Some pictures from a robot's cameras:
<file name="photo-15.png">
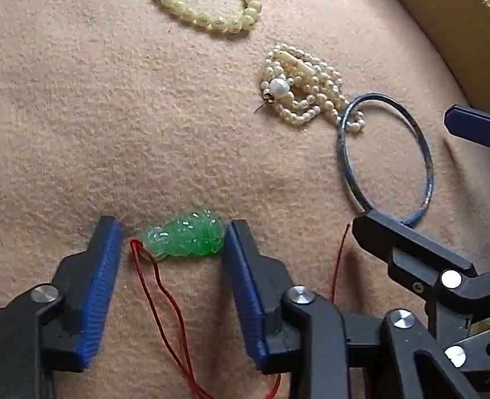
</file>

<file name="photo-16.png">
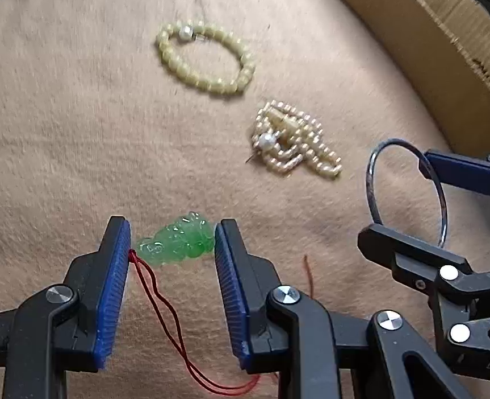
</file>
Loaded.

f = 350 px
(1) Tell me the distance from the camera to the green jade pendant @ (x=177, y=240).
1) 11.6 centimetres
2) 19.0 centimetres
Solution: 1)
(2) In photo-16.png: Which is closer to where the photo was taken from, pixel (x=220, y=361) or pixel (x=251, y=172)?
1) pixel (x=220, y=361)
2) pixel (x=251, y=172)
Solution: 1)
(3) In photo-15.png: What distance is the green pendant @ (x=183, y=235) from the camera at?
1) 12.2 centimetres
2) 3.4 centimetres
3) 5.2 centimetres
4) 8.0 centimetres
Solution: 1)
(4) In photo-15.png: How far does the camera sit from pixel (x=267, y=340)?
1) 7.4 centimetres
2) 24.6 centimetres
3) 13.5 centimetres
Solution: 1)
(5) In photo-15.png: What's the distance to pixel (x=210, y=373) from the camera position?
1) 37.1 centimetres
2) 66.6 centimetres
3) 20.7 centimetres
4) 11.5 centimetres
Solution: 4)
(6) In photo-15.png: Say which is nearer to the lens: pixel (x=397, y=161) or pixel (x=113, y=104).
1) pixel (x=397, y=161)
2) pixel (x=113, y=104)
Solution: 2)
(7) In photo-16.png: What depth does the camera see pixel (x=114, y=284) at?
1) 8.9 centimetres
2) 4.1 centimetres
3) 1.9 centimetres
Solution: 1)
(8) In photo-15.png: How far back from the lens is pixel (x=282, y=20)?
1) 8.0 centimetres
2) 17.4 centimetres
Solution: 2)
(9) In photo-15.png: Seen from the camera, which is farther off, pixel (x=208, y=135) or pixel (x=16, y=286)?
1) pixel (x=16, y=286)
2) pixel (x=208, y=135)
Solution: 2)
